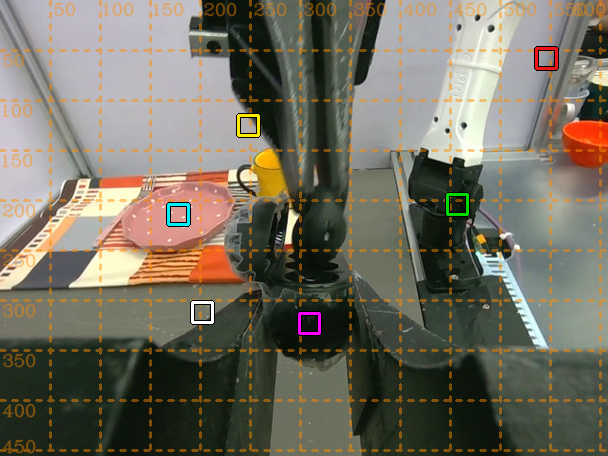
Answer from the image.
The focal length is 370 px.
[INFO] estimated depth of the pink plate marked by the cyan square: 0.669m.
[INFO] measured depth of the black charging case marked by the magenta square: 0.091m.
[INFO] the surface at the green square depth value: 0.461m.
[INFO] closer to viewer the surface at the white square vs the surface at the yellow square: The surface at the white square.
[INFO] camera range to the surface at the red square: 0.694m.
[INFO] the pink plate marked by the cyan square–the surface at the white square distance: 0.239m.
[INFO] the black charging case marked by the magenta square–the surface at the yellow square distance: 0.763m.
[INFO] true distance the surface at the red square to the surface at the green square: 0.458m.
